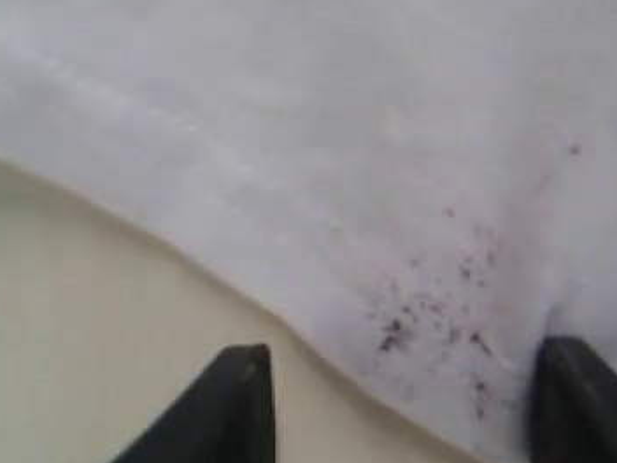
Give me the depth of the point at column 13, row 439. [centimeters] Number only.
17.5

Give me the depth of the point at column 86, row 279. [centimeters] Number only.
15.4

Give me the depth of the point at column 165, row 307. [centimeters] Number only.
14.9

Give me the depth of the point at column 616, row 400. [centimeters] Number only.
9.6

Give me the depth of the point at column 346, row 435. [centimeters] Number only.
14.3

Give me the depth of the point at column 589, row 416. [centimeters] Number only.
9.4

